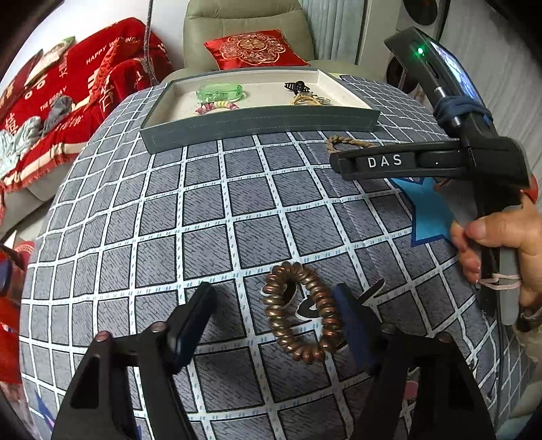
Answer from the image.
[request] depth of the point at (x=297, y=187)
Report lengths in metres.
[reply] I'd say 0.174 metres.
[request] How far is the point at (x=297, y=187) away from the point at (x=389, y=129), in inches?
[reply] Best guess: 8.4 inches.
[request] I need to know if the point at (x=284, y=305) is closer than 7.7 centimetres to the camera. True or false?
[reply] False
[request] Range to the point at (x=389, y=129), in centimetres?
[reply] Depth: 25.7 centimetres.
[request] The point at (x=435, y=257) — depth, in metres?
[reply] 0.141 metres.
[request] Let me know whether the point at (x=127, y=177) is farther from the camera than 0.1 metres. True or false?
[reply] True
